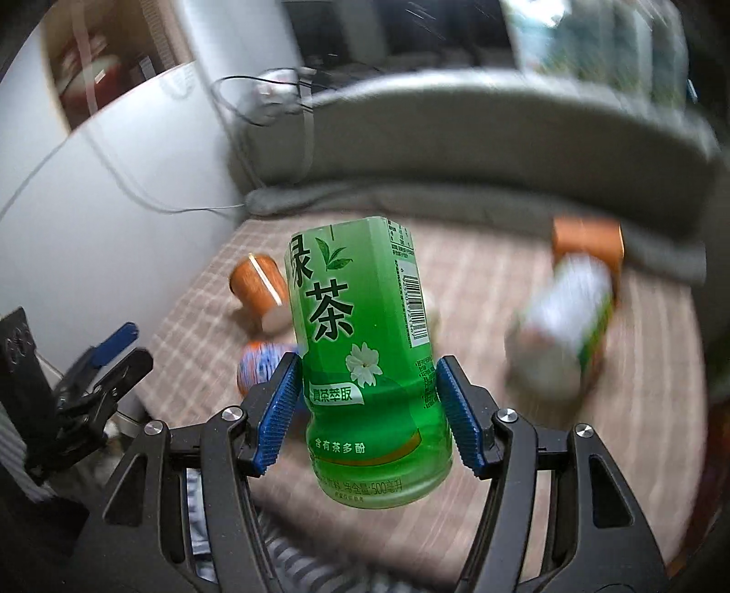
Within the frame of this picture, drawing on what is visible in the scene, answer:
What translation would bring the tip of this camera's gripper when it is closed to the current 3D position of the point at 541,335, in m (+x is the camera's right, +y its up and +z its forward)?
(0.125, 0.002, 0.043)

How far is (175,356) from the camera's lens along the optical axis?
34.1 cm

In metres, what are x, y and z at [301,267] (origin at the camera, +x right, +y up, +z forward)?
(-0.026, 0.008, 0.109)

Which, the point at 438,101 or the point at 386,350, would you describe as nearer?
the point at 386,350

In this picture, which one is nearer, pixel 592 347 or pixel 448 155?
pixel 592 347

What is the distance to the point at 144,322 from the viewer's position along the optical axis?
0.431 m

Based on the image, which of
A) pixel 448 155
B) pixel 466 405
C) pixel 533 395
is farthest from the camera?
pixel 448 155

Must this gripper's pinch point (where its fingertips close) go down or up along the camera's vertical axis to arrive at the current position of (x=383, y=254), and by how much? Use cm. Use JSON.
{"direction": "up", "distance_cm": 5.0}

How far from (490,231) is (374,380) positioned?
324 mm

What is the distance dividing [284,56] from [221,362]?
29.05 inches

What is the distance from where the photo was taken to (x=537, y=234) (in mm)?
309

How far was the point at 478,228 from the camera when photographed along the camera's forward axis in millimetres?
359

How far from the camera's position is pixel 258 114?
0.429 m

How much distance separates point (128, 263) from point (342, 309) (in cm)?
52.0

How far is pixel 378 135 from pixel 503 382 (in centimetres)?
35.8

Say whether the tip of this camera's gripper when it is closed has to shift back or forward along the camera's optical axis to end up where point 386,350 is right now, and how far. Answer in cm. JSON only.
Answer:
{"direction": "back", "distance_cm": 2.9}

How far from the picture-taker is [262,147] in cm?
47.5

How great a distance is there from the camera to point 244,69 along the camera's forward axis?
45.6 cm

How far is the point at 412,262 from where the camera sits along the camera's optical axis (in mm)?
121

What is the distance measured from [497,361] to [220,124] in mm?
659

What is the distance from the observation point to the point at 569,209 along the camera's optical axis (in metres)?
0.282

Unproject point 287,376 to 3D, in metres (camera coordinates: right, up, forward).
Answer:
(-0.030, -0.033, 0.099)

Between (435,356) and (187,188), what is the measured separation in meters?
0.546

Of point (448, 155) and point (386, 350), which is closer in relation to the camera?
point (386, 350)

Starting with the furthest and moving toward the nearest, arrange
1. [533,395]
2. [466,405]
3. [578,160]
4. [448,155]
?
[448,155]
[578,160]
[533,395]
[466,405]

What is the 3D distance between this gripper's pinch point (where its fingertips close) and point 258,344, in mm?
162

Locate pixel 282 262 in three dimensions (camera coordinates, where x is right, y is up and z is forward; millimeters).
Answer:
(-128, 39, 417)
